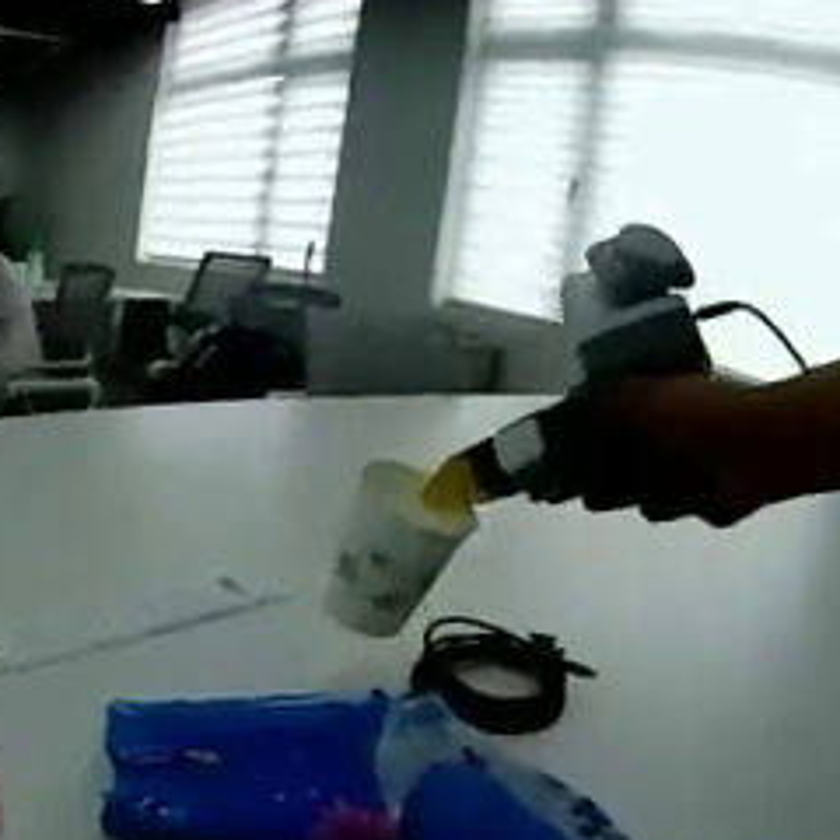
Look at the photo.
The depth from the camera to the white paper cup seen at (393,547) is 40 centimeters.
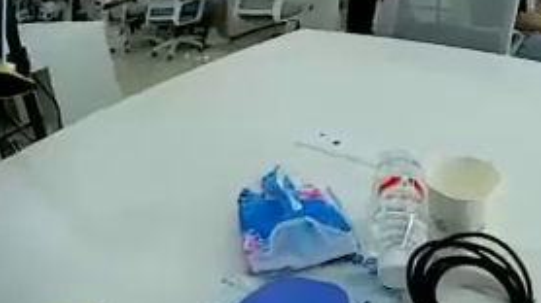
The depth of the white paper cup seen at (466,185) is 40 centimeters.
